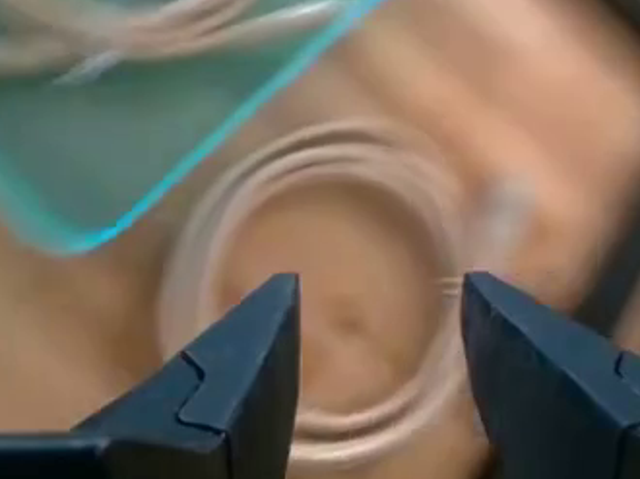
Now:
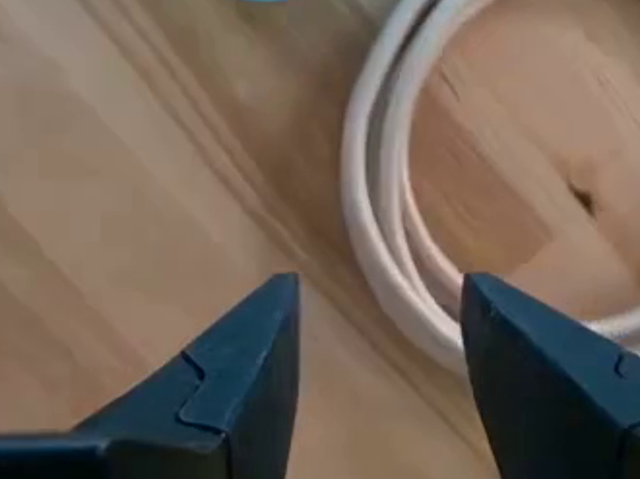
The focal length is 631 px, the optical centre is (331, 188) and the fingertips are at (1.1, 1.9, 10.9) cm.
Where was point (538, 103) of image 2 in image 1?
[306, 265]
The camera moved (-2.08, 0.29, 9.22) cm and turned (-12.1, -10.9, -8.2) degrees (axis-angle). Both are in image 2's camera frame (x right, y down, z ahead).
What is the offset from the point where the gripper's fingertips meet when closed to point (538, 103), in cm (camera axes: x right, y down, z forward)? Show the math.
Same point in image 1: (306, 265)
Lens distortion: small
Without the rotation = (306, 265) rotated by (12.1, 10.9, 8.2) degrees = (425, 136)
Disparity in x = 425 − 538 = -113 px
Pixels from centre = 425 − 331 = 94 px
Depth = (focal length × move right − pixels from centre × move ahead) / disparity = (631 × (-2.08) − 94 × 9.22) / (-113) = (-1312.48 − 866.68) / (-113) = -2179.16 / (-113) = 19.3 cm
Right of the camera = (x − centre x) × depth / focal length = (538 − 331) × 19.3 / 631 = 6.3 cm
Down from the camera = (y − centre y) × depth / focal length = (103 − 188) × 19.3 / 631 = -2.6 cm
From the fingertips = (right, down, depth) − fingertips = (6.3, -2.6, 19.3) − (1.1, 1.9, 10.9) = (5.2, -4.5, 8.4) cm
Between the fingers? no
